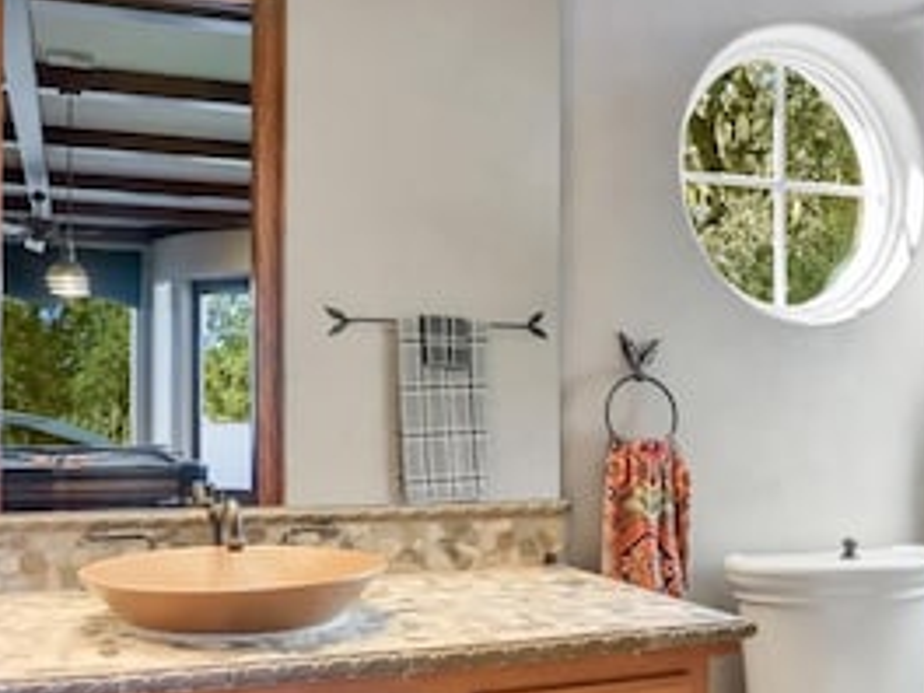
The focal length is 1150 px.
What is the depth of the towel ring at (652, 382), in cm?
225.6
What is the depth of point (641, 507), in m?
2.152
